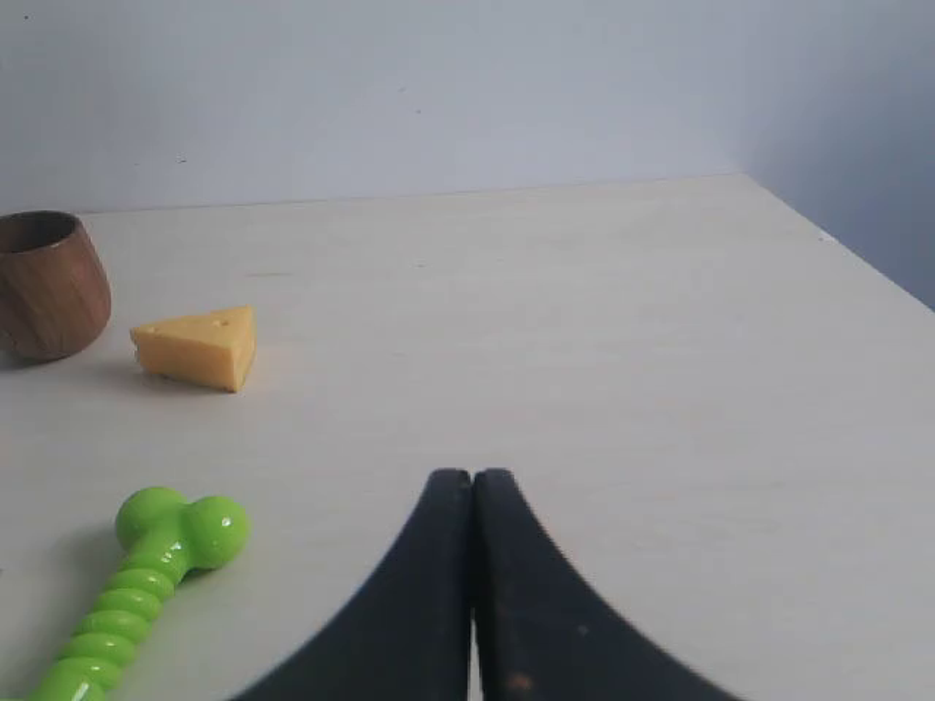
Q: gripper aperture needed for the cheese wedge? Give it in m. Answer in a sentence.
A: The breadth of the cheese wedge is about 0.04 metres.
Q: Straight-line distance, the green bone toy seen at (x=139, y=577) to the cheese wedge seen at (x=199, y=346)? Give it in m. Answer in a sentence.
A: The vector from the green bone toy to the cheese wedge has a length of 0.16 metres.
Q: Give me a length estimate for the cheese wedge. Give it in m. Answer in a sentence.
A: The maximum extent of the cheese wedge is roughly 0.07 metres.
